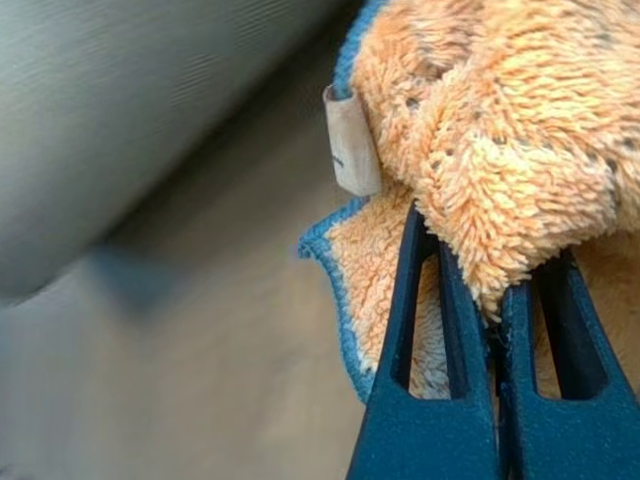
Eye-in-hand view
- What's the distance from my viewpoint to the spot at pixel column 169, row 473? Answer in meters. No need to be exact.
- 0.49m.
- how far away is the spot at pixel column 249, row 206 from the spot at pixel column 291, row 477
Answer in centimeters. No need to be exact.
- 15cm.
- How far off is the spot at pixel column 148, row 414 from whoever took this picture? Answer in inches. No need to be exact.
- 20in.
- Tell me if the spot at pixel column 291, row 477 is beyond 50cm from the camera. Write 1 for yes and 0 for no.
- 0
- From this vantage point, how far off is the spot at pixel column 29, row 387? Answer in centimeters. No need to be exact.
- 77cm.
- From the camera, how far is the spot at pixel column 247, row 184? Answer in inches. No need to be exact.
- 13in.
